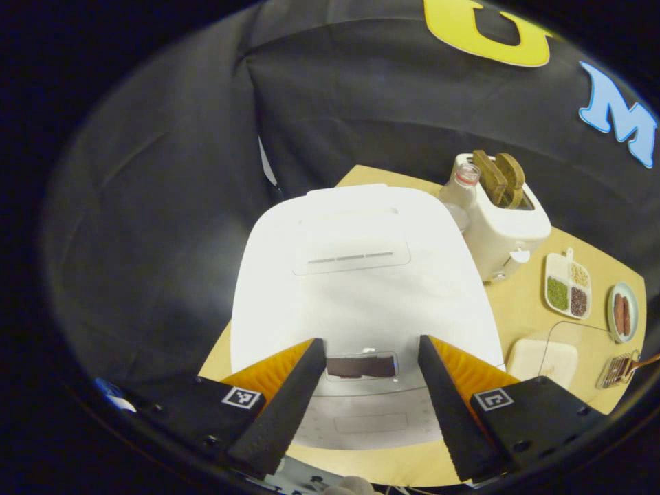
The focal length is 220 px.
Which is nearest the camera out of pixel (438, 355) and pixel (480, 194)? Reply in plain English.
When pixel (438, 355) and pixel (480, 194) are compared by distance to the camera, the closer is pixel (438, 355).
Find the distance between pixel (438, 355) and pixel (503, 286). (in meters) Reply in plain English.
The straight-line distance between pixel (438, 355) and pixel (503, 286) is 0.324 m.
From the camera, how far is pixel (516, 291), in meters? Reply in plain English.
Looking through the camera, pixel (516, 291) is about 0.289 m away.
